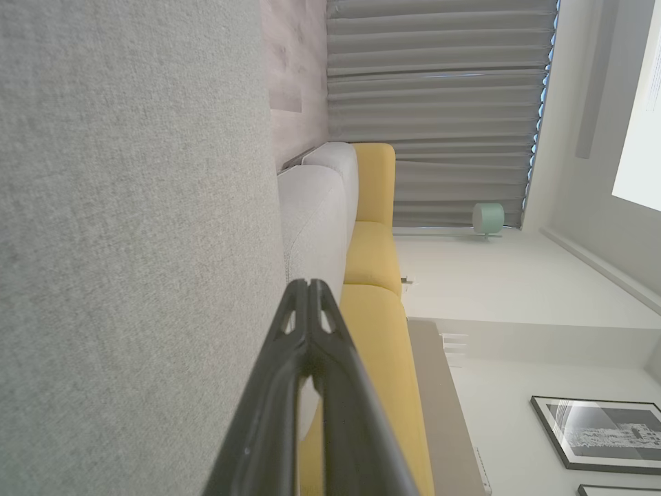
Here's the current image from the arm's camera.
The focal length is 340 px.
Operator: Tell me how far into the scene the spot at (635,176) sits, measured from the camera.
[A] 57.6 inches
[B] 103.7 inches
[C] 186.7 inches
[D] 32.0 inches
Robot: [B] 103.7 inches
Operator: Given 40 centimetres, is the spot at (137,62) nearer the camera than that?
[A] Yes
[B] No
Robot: [A] Yes
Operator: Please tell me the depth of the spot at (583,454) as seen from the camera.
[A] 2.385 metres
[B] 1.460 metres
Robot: [B] 1.460 metres
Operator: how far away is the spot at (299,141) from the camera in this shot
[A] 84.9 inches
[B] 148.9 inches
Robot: [A] 84.9 inches
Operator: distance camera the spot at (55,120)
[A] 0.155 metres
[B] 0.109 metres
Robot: [B] 0.109 metres
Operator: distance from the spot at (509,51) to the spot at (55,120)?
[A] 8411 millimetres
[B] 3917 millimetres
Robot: [B] 3917 millimetres
